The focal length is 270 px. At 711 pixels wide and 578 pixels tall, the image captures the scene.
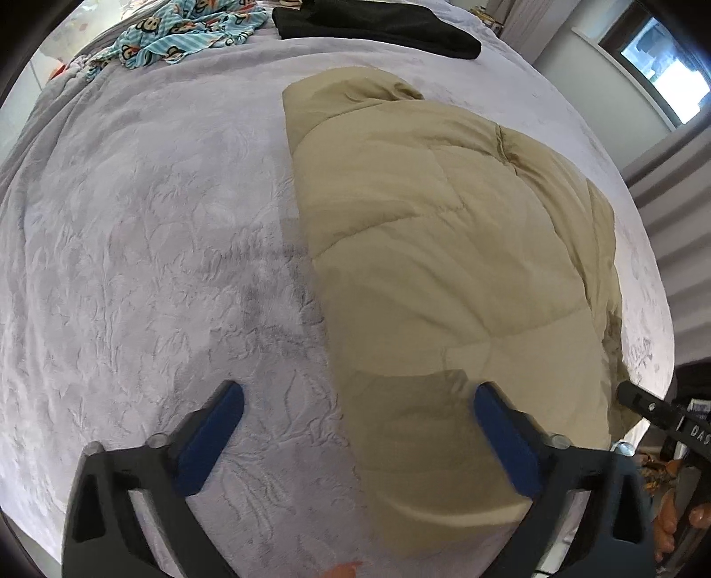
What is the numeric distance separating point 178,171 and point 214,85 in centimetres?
19.5

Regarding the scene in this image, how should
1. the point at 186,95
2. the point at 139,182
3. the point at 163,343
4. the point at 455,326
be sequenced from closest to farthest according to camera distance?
1. the point at 455,326
2. the point at 163,343
3. the point at 139,182
4. the point at 186,95

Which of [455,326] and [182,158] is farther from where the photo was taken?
[182,158]

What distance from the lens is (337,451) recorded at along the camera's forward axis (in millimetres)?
180

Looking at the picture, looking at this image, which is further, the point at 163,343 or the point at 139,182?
the point at 139,182

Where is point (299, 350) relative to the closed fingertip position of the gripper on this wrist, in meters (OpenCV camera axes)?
(-0.042, 0.002, 0.070)

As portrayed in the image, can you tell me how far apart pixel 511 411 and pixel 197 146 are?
360 mm

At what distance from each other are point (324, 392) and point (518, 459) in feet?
0.487

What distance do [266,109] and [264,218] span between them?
0.587 feet

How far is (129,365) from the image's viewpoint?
16.0cm

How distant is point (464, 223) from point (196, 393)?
21.1 cm

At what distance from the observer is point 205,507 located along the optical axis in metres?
0.142

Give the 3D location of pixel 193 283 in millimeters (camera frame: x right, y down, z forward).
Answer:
(-132, -14, 195)

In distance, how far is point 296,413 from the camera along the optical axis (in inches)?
7.28

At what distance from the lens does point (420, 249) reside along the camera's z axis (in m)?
0.129

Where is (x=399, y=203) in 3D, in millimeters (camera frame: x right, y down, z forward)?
(23, -50, 134)

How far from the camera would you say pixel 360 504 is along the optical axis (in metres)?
0.167

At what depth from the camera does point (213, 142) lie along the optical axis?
24.5 cm

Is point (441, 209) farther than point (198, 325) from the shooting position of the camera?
No

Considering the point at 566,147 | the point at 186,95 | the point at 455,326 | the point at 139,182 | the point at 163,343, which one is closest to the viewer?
the point at 455,326

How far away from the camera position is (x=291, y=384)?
19.1cm

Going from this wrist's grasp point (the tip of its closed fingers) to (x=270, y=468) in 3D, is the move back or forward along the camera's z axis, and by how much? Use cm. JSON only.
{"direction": "forward", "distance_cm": 3.6}

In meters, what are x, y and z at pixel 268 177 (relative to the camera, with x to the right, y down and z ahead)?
(-0.086, -0.123, 0.241)

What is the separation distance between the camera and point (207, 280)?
0.199 m

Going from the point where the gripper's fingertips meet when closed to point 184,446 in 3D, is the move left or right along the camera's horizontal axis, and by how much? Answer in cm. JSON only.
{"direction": "left", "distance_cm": 5.1}

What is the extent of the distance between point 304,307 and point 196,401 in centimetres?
11.3

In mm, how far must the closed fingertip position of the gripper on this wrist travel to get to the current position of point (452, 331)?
51
